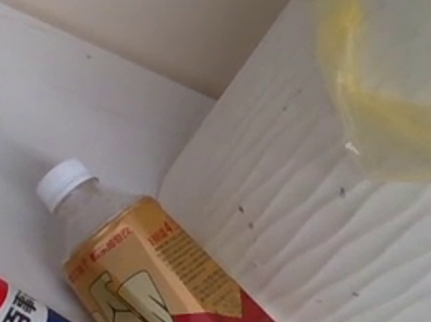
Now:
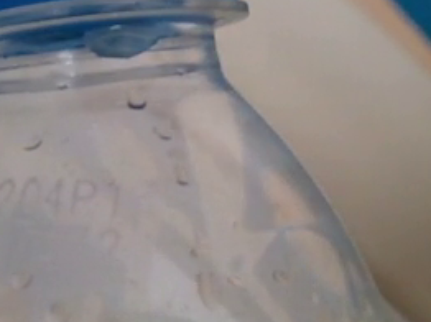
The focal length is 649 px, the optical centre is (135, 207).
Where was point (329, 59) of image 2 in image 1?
out of view
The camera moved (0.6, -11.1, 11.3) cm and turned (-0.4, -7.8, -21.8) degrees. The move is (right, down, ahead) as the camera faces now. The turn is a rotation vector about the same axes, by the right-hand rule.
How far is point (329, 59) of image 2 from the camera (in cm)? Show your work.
Match in image 1: out of view, so can't triangulate
Depth by eye ≈ 32.2 cm
